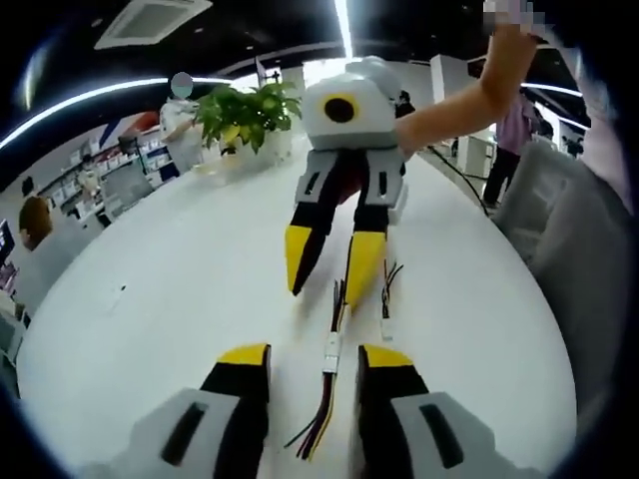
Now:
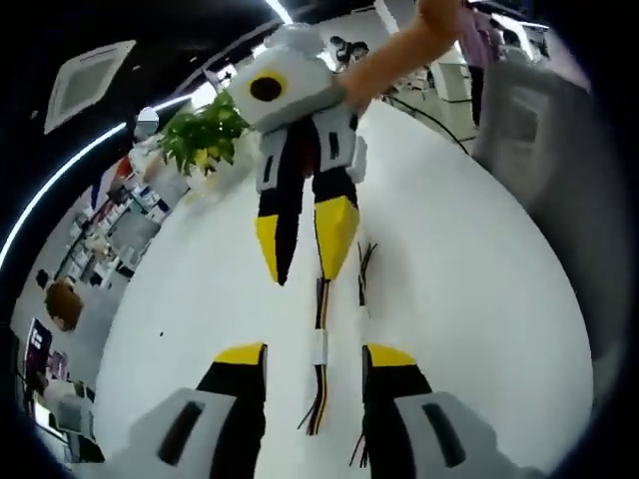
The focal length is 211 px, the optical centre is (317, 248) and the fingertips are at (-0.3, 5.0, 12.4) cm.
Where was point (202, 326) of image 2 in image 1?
[176, 297]
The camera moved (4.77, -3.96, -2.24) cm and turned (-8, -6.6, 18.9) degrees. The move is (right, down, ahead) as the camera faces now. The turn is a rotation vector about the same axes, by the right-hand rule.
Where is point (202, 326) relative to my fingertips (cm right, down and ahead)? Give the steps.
Match in image 1: (176, 297)
Lens distortion: too large to triangulate
Depth ≈ 26.3 cm
Right of the camera ≈ -17.0 cm
Down from the camera ≈ 11.6 cm
Offset = (right, down, depth) − fingertips = (-17.0, 11.6, 26.3) − (-0.3, 5.0, 12.4) = (-16.7, 6.6, 13.9) cm
Is that point where the fingertips would close? no
